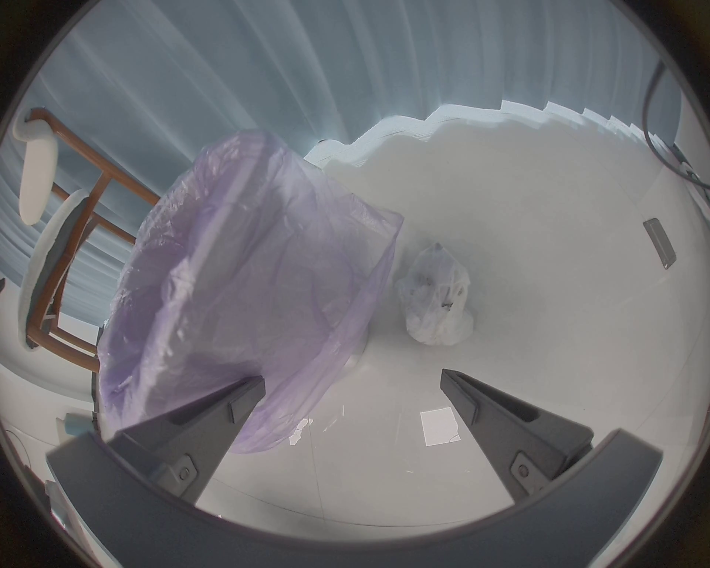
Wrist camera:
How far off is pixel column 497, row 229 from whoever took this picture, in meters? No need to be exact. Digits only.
0.25
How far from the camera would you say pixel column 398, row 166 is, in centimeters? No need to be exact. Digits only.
38
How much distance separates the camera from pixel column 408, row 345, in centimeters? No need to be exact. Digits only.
24
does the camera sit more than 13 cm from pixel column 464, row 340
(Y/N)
Y.
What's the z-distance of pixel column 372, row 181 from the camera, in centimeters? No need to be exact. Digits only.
39
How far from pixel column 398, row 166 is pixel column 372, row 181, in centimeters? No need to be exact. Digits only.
7
